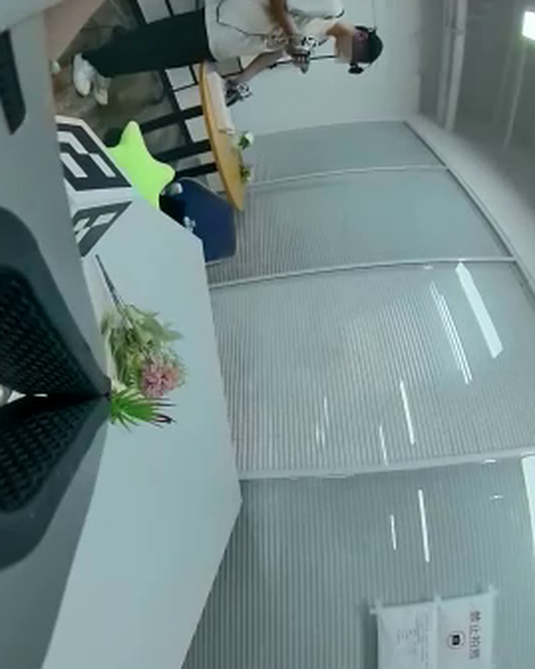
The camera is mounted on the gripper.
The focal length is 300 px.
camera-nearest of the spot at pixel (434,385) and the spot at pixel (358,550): The spot at pixel (358,550).
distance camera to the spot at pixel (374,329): 141.6 centimeters.
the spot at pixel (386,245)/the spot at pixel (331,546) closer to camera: The spot at pixel (331,546).
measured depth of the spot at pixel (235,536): 99.0 centimeters.
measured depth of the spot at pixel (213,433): 87.6 centimeters.
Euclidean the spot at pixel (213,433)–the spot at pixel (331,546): 62.4 centimeters.
